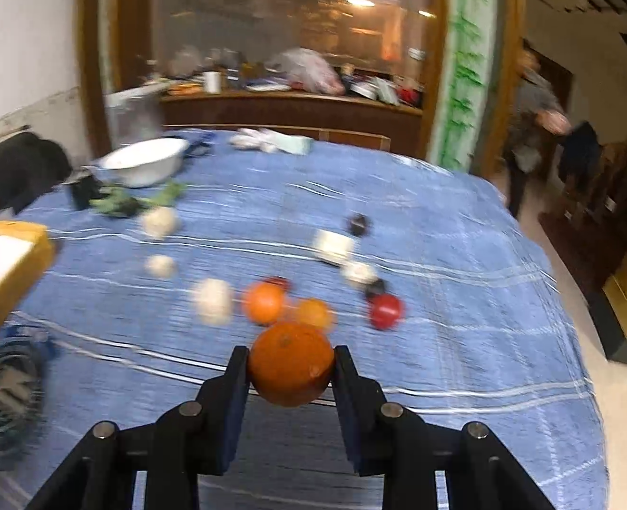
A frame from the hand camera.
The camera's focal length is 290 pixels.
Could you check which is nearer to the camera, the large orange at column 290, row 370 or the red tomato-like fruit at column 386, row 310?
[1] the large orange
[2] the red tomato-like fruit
[1]
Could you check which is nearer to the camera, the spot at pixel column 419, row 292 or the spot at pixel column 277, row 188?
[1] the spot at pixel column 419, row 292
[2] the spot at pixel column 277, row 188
[1]
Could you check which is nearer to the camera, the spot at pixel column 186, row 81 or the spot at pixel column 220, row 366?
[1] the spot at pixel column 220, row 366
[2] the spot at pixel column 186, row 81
[1]
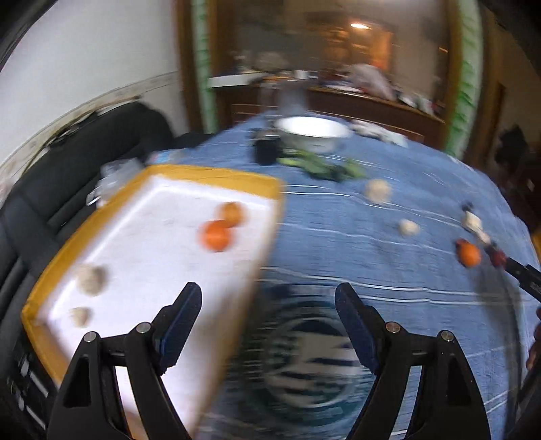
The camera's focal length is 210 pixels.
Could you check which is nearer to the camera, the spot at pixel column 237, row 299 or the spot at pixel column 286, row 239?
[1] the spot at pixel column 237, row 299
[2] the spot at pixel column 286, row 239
[1]
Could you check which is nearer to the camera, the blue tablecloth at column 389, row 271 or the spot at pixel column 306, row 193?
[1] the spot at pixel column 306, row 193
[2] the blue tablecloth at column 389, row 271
[2]
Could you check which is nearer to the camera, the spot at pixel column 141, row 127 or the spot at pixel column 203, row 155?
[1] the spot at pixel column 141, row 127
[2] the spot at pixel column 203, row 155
[2]
